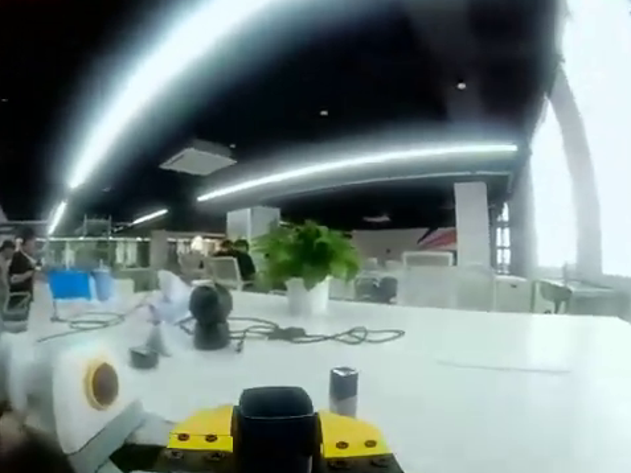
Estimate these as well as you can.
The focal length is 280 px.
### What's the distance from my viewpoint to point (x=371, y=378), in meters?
approx. 0.40m

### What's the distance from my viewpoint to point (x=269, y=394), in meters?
approx. 0.09m

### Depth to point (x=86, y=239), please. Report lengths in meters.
approx. 3.89m

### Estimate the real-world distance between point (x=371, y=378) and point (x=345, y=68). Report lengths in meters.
approx. 2.53m

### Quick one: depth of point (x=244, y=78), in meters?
approx. 2.27m

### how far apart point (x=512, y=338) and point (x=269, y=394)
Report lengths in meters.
approx. 0.70m

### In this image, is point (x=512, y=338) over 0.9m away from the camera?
nope

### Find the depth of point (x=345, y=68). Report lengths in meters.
approx. 2.20m

